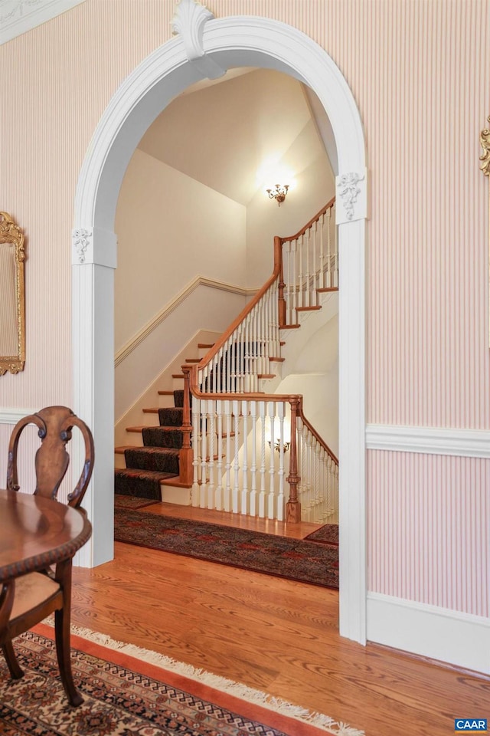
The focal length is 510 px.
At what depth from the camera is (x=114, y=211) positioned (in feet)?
10.3

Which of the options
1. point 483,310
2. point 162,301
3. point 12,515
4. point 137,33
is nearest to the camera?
point 12,515

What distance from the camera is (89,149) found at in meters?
3.00

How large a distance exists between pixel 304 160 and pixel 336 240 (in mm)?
1799

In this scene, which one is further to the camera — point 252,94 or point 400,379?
point 252,94

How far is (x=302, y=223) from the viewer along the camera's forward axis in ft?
24.3

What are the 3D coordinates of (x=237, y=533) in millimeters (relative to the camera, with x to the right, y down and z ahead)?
(-51, 1155, 3570)

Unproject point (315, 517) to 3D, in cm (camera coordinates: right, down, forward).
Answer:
(66, 140, 479)

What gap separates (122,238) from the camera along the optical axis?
555 cm

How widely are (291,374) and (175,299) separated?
67.3 inches

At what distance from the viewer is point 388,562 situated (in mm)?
2105

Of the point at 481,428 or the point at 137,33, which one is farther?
the point at 137,33

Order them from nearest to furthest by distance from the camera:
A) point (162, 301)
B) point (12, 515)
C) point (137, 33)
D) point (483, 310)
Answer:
point (12, 515)
point (483, 310)
point (137, 33)
point (162, 301)

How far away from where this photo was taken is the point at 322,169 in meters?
7.18

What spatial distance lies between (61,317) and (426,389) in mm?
2181

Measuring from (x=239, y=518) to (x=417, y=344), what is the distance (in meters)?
2.39

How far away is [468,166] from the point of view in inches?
77.2

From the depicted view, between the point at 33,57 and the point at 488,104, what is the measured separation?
2.85 meters

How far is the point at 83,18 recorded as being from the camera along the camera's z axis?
10.1ft

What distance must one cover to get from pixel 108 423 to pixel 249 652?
157 centimetres

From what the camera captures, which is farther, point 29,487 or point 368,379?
point 29,487

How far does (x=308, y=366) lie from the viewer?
6230mm

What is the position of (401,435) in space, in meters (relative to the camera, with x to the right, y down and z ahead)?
(0.64, 0.27, 2.07)
